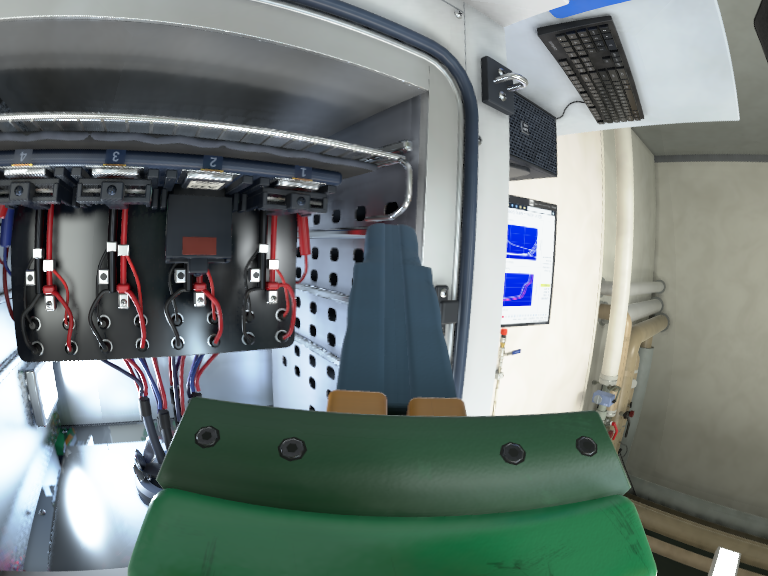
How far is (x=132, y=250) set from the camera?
23.1cm

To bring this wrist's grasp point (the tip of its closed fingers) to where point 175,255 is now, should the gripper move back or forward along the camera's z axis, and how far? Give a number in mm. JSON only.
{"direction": "forward", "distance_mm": 52}

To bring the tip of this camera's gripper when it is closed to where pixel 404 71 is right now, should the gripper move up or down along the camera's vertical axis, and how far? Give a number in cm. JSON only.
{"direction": "up", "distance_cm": 11.6}

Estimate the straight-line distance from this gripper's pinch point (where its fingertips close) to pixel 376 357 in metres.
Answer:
0.09

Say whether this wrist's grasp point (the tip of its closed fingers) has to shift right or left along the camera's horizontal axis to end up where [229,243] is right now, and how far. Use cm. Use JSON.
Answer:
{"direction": "left", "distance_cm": 11.0}

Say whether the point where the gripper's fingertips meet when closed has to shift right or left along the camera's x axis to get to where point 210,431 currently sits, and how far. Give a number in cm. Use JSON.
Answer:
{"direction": "left", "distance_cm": 3.3}

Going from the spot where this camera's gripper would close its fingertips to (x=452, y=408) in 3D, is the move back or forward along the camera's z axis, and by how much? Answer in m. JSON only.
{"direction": "back", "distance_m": 0.091}

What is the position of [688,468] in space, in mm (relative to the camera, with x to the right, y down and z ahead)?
(3361, 1992, 2786)

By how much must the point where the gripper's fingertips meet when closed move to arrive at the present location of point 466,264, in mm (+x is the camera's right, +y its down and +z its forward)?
(53, 5, 81)

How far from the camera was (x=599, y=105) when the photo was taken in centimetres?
67.1

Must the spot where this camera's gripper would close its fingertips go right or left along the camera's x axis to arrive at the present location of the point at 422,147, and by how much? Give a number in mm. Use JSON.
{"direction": "right", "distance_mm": 22}

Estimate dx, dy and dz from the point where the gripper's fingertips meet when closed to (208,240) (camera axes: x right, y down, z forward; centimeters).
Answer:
(-12.2, -1.1, 6.5)

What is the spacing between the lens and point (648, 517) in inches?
82.91

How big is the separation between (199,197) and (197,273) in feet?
0.17

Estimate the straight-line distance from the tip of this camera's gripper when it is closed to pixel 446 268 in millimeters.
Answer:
88

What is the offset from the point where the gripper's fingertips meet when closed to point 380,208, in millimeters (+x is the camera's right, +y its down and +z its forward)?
(-5, -37, 101)

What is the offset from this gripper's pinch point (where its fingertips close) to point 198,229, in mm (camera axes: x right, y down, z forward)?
(-129, -19, 62)

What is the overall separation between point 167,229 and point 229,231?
0.04 meters

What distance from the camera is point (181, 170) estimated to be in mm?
189

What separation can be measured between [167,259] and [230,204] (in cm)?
5.9
